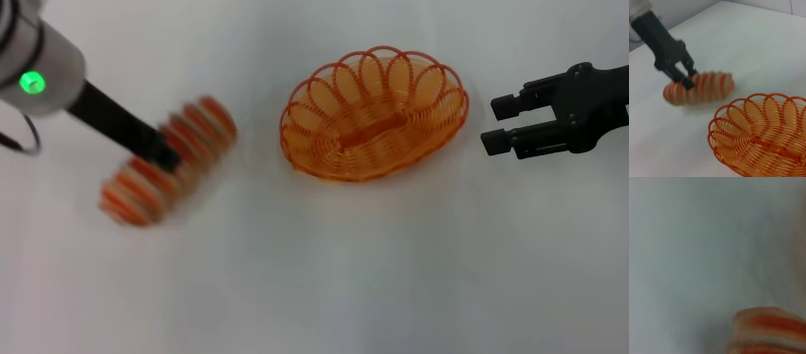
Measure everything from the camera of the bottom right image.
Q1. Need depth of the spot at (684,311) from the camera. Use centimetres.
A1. I'd estimate 25.2cm.

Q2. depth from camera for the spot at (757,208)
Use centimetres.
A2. Looks like 29.6cm.

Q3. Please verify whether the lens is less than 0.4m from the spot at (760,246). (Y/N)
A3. Y

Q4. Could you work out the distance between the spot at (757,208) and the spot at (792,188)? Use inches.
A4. Around 1.6in, point to point.

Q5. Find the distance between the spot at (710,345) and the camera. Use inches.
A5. I'd estimate 9.8in.

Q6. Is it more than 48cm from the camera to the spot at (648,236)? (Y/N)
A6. N

